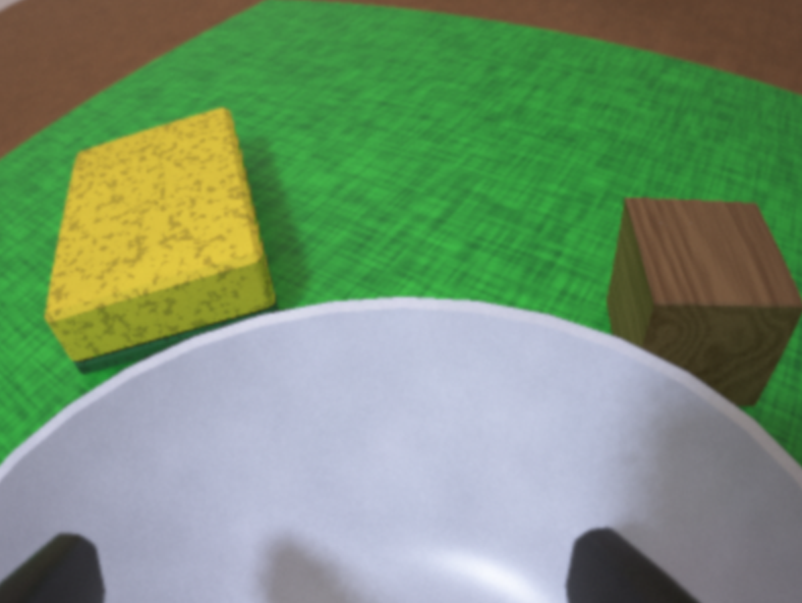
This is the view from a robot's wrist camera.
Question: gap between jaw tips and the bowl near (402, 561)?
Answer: about 5.1 cm

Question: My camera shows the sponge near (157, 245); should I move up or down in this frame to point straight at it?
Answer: up

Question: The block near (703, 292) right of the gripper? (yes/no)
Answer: yes

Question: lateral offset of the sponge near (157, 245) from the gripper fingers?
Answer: left: 5.5 cm

